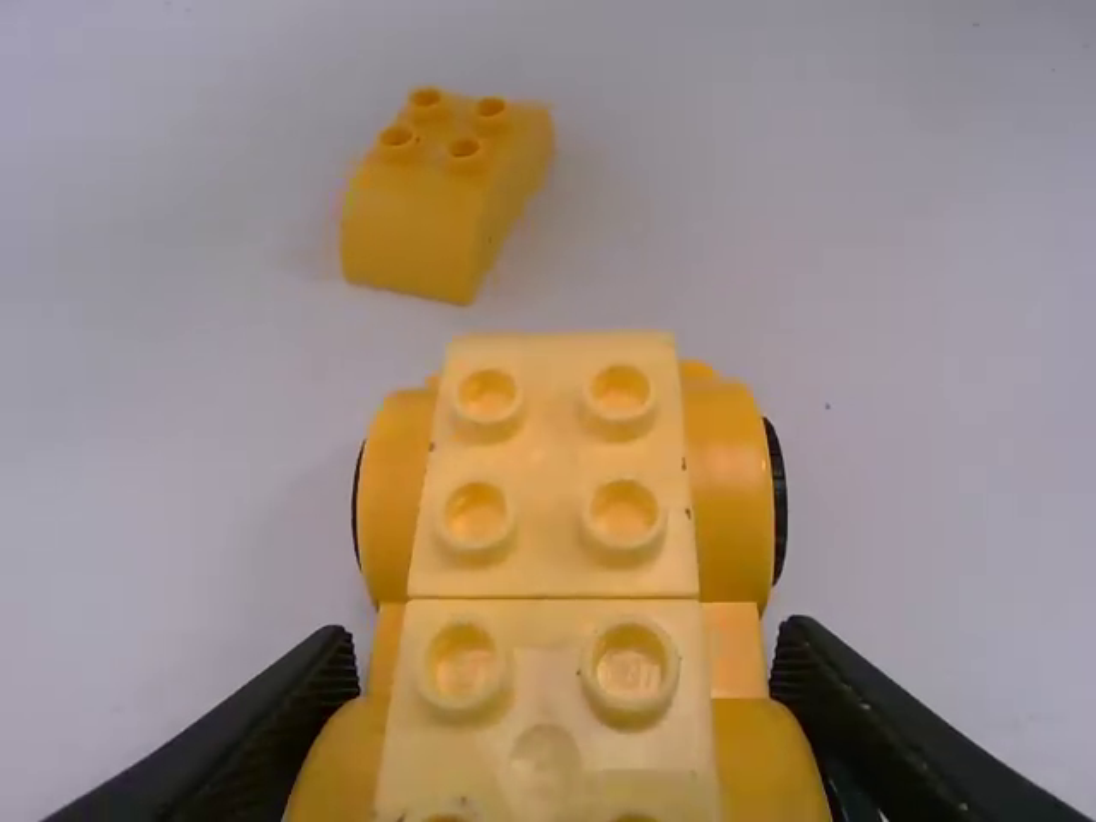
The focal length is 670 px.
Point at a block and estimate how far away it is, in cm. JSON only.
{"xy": [442, 184], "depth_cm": 14.3}
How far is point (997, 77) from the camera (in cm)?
20.6
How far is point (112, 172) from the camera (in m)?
0.184
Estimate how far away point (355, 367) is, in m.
0.143
